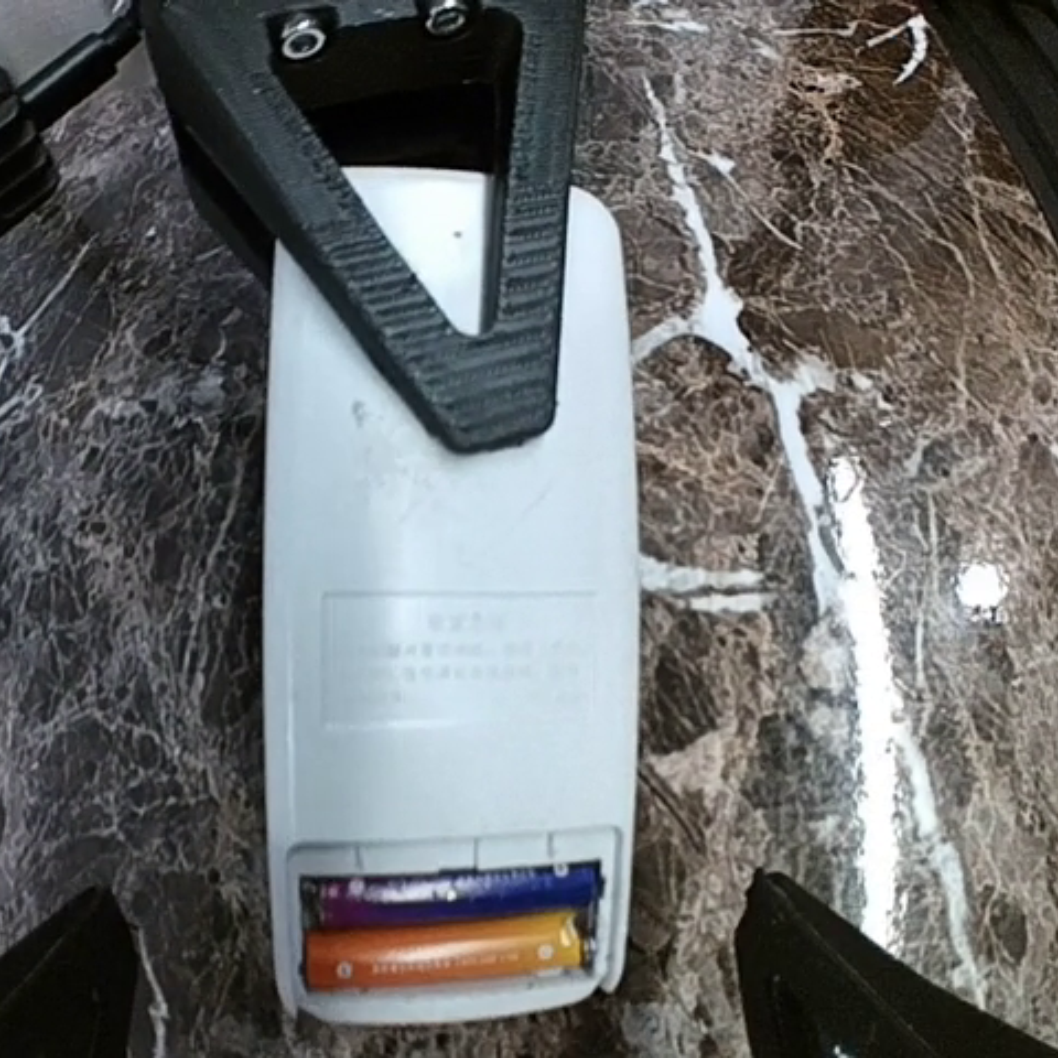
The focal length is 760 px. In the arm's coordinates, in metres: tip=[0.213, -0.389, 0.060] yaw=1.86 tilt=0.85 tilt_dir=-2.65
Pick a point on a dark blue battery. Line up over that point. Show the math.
Dark blue battery: at (450, 891)
Going straight down, the gripper lands at: (448, 927)
Gap right in the image ≈ 0.000 m
Gap up in the image ≈ 0.005 m
Image right, in the arm's axes = (cos(yaw), sin(yaw)) = (cos(1.86), sin(1.86)) = (-0.285, 0.958)
Image up, in the arm's axes = (-sin(yaw), cos(yaw)) = (-0.958, -0.285)
Move = gap right * image right + gap up * image up = 0.000 * (-0.285, 0.958) + 0.005 * (-0.958, -0.285) = (-0.005, -0.001) m
Target = tip + move = (0.213, -0.389) + (-0.005, -0.001) = (0.208, -0.390) m
Length of the move = sqrt((-0.005)^2 + (-0.001)^2) = 0.005 m
Lined up before the move (within 0.02 m)? 0.005 < 0.02, so yes
